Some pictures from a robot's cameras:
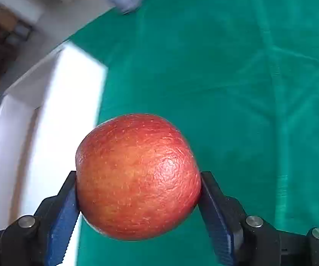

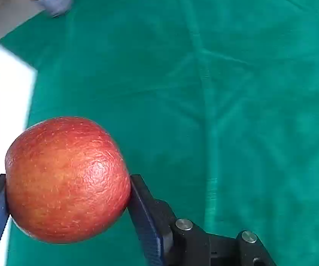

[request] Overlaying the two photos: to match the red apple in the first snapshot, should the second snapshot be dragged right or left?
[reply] right
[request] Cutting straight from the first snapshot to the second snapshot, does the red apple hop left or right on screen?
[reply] left
